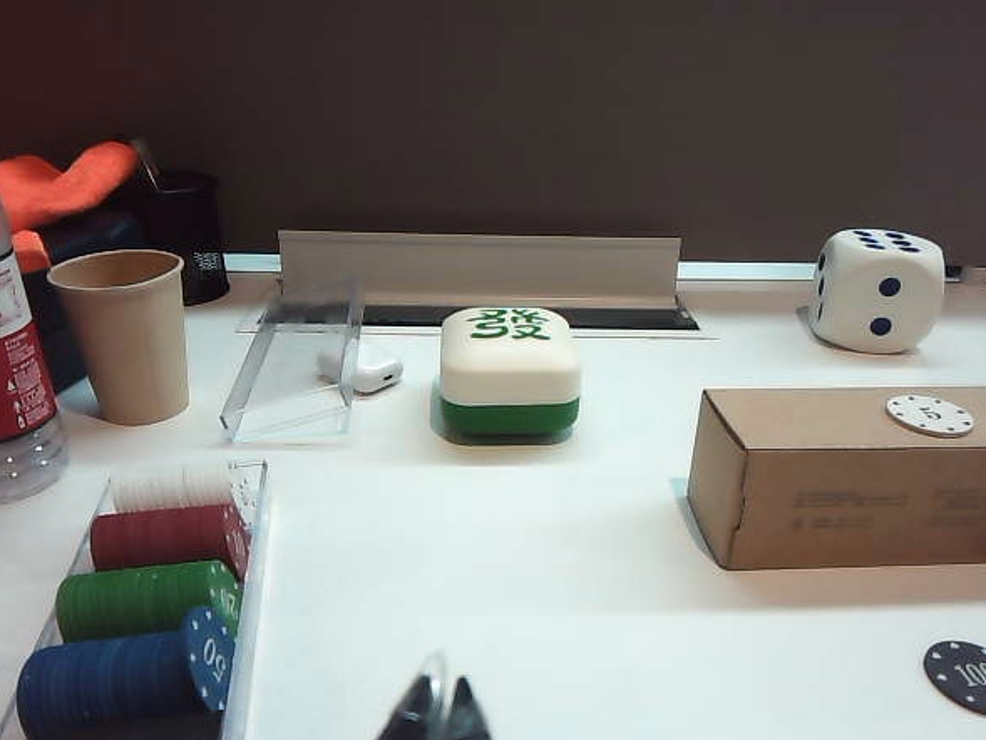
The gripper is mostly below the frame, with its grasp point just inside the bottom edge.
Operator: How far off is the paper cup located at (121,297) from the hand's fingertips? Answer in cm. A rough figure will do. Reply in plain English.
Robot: 41 cm away.
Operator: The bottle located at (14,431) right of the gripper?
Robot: no
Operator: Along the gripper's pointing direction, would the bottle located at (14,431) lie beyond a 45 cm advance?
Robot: no
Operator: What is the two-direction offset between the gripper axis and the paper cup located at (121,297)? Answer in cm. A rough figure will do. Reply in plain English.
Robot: Go 22 cm to the left and 8 cm down.
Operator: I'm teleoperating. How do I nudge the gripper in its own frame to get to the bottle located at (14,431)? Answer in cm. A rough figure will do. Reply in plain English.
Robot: The fingertips will meet the bottle located at (14,431) after a gripper-frame move of 25 cm to the left, 12 cm down and 27 cm forward.
